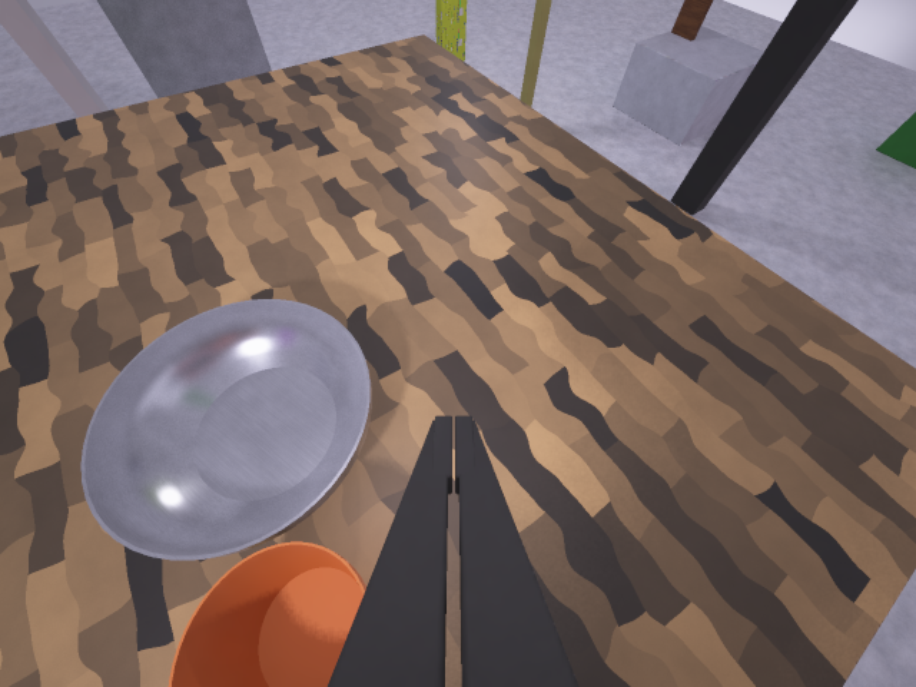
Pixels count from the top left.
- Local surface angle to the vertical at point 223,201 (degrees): 90°
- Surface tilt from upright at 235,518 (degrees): 54°
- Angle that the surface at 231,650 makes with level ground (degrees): 77°
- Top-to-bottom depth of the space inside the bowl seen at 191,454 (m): 0.056 m
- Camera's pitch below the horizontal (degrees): 59°
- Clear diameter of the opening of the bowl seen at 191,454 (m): 0.198 m
